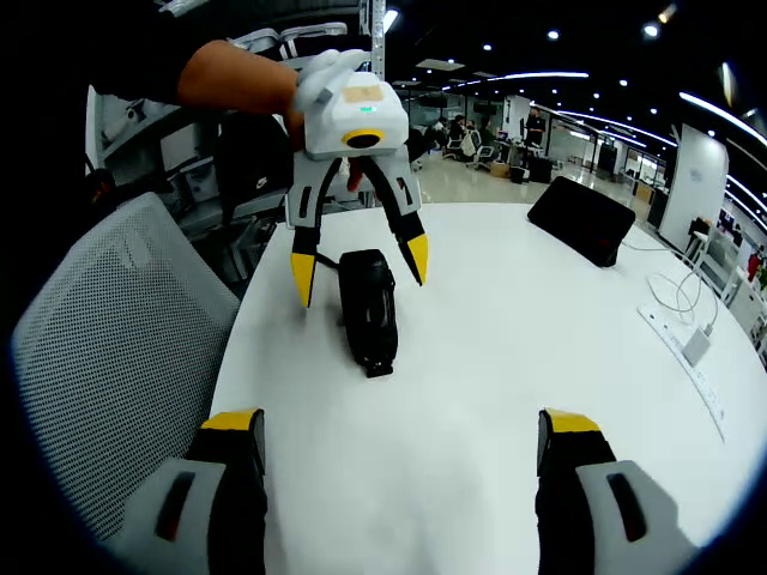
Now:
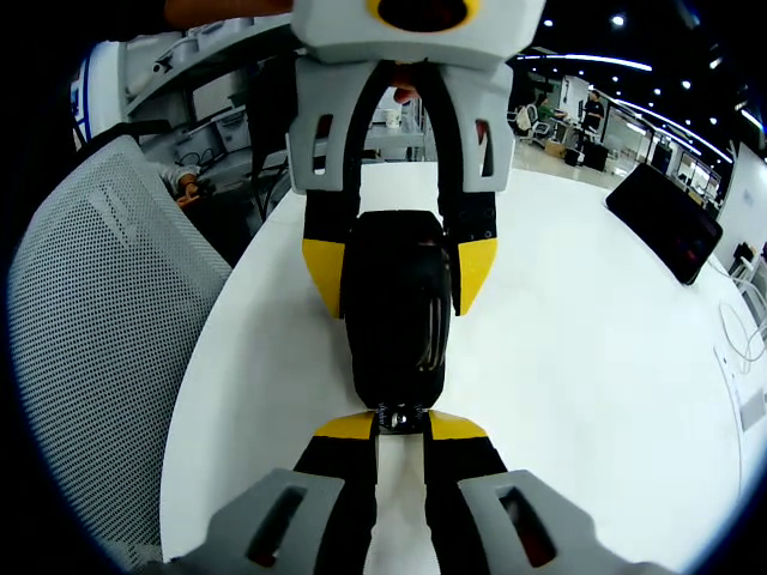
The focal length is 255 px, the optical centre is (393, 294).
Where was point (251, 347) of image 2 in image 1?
[271, 345]
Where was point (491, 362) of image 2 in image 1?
[429, 332]
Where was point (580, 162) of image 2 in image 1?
[526, 178]
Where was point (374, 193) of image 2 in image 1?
[338, 237]
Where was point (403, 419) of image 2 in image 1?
[378, 364]
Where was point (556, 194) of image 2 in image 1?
[483, 217]
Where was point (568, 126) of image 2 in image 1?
[511, 145]
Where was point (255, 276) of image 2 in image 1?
[262, 302]
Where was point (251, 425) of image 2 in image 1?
[280, 390]
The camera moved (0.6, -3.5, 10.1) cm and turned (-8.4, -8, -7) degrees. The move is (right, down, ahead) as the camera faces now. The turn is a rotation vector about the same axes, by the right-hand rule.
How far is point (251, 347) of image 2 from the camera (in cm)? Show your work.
In image 1: (271, 345)
Lens distortion: too large to triangulate
Estimated depth ≈ 16.1 cm
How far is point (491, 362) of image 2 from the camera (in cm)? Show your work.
In image 1: (429, 332)
Lens distortion: too large to triangulate
Estimated depth ≈ 14.9 cm
